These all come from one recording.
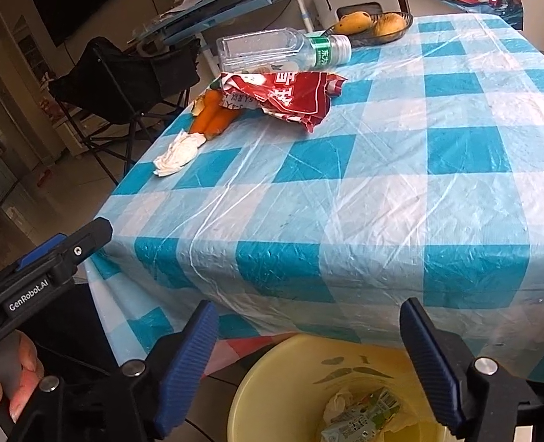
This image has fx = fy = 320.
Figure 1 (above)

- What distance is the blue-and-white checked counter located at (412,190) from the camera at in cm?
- 16.7cm
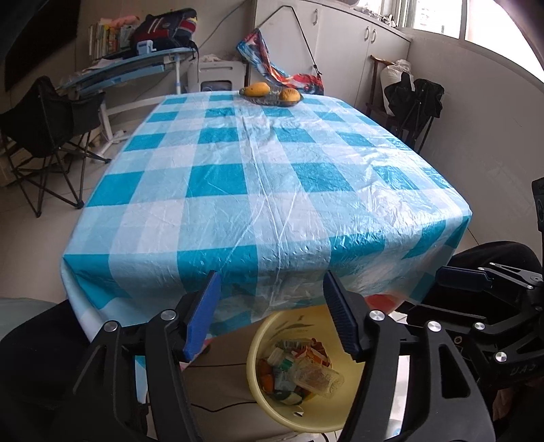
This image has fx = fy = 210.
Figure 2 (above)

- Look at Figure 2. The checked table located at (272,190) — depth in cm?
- 18.7cm
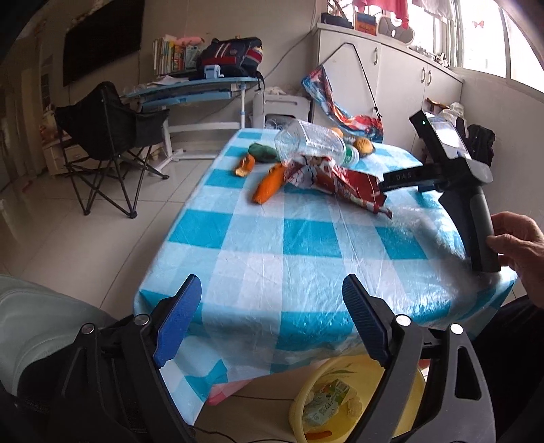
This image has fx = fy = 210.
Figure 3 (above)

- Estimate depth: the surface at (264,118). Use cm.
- 122.2cm
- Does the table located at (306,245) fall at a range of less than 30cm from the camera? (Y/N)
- Y
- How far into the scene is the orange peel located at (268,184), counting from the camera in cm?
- 24.8cm
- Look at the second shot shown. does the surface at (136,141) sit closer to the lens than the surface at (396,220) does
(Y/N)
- N
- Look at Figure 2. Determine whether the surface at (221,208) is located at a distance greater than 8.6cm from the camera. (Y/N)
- Y
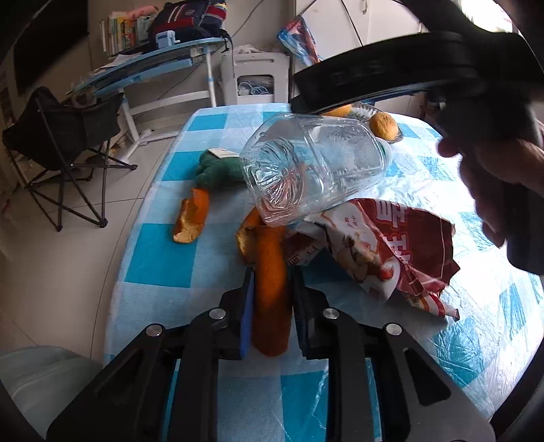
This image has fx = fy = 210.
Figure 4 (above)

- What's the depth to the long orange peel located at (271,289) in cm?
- 10.5cm
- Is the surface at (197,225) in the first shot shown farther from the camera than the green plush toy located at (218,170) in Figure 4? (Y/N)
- Y
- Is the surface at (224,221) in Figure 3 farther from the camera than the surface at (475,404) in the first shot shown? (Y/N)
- Y
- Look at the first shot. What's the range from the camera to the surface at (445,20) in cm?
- 36.8cm
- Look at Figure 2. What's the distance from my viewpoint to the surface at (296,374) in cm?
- 34.5cm
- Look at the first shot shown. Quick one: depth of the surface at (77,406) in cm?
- 6.2cm
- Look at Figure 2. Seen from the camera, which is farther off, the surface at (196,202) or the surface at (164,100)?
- the surface at (164,100)
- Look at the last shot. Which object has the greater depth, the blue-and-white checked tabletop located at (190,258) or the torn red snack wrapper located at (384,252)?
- the blue-and-white checked tabletop
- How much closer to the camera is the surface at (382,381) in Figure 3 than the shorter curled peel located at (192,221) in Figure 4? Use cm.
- 10.2cm
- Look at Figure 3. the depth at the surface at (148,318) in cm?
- 6.8cm
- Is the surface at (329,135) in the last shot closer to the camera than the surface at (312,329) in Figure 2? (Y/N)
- Y
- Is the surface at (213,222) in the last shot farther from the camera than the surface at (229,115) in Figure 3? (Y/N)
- N
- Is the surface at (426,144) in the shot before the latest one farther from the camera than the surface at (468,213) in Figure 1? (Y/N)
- Y
